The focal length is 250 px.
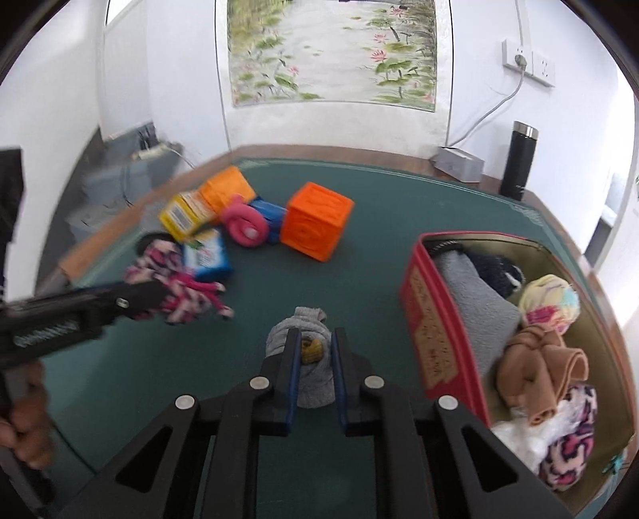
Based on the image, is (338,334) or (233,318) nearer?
(338,334)

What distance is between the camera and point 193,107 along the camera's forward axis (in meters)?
0.71

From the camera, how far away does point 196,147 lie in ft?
2.76

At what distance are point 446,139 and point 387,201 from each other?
40.2cm

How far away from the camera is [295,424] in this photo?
136mm

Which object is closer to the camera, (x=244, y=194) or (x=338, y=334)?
(x=338, y=334)

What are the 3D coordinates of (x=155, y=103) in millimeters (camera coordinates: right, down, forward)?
(-739, -787, 753)

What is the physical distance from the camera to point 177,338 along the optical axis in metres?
0.18

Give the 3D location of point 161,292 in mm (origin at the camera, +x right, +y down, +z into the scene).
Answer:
(-104, 13, 143)

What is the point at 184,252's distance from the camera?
9.45 inches

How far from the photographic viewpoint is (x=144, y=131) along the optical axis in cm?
79.3

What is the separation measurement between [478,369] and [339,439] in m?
0.10

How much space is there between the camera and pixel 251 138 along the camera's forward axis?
743mm

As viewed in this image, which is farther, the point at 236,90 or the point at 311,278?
the point at 236,90

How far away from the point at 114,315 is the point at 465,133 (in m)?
0.78

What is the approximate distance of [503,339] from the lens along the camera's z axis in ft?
0.39

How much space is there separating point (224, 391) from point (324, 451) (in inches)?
3.18
